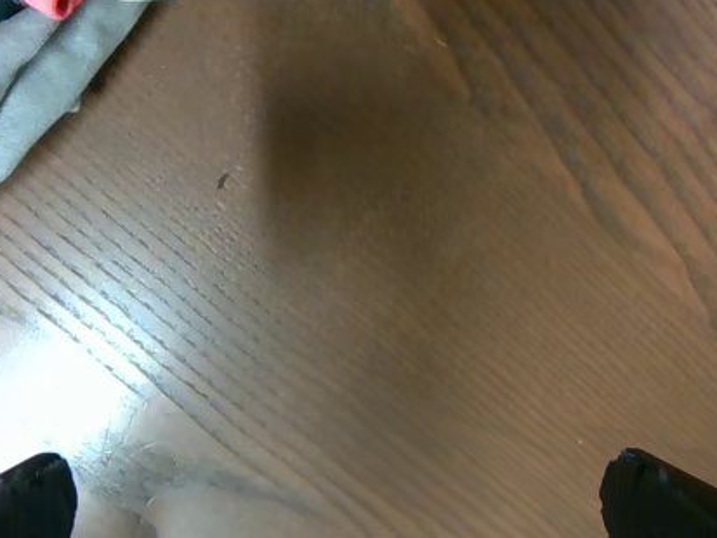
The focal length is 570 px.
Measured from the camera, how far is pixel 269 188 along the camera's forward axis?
22.8 centimetres

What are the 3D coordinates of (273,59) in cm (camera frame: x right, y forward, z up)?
(-3.4, 22.2, 8.2)

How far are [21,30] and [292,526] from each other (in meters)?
0.218

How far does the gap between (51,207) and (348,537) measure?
19.2 cm

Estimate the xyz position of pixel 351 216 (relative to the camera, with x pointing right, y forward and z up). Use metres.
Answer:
(-0.003, 0.236, 0.022)

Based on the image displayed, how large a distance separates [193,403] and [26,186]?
10.8 cm

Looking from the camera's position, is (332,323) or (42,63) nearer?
(42,63)

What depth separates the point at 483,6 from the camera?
0.234m

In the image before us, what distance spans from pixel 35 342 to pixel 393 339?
5.78 inches

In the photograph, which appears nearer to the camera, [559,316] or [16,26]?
[16,26]

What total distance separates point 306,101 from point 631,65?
14.3 cm

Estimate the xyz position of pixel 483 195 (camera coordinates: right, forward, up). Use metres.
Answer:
(0.054, 0.246, 0.032)

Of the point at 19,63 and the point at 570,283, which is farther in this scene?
the point at 570,283

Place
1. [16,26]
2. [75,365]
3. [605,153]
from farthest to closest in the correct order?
[605,153]
[75,365]
[16,26]

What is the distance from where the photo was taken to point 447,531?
26.7 centimetres

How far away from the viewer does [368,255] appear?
0.240 m

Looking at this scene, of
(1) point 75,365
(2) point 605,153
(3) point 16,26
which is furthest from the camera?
(2) point 605,153

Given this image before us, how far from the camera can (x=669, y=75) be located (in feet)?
0.834

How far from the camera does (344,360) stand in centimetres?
24.5

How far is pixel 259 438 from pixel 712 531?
0.198 m

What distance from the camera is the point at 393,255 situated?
24.2 cm

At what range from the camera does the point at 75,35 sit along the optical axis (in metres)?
0.181

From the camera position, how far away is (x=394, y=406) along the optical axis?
0.252 m
